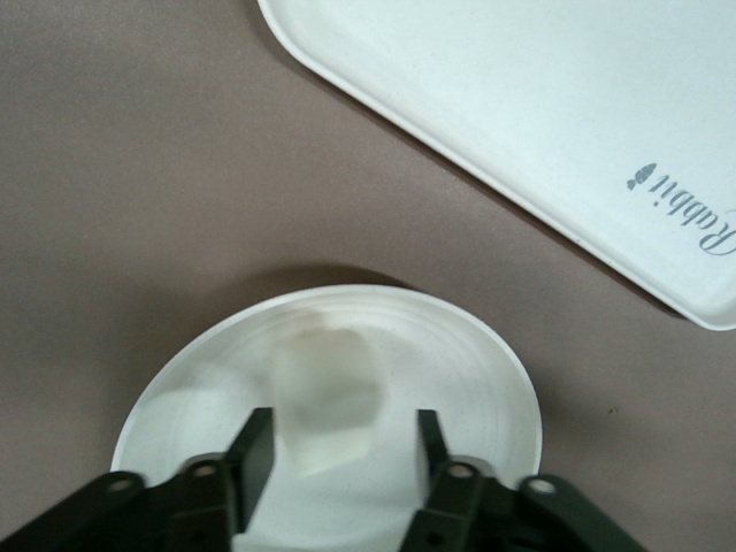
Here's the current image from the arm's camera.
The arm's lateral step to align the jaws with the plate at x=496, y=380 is 0.070 meters to the right.
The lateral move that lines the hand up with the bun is 0.009 meters to the left.
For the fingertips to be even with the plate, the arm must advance 0.051 meters.
